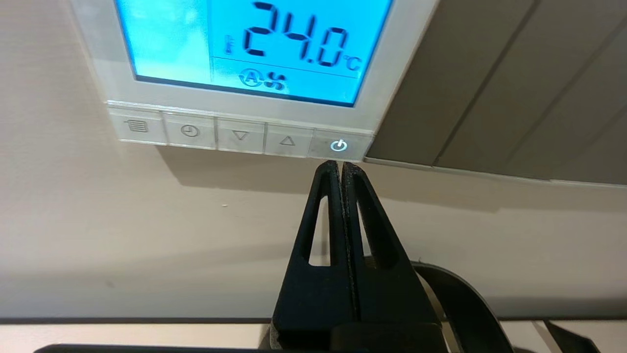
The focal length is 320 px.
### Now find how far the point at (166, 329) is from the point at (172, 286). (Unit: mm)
30

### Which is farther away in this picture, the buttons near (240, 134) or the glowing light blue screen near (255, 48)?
buttons

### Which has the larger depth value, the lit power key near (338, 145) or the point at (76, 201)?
point at (76, 201)

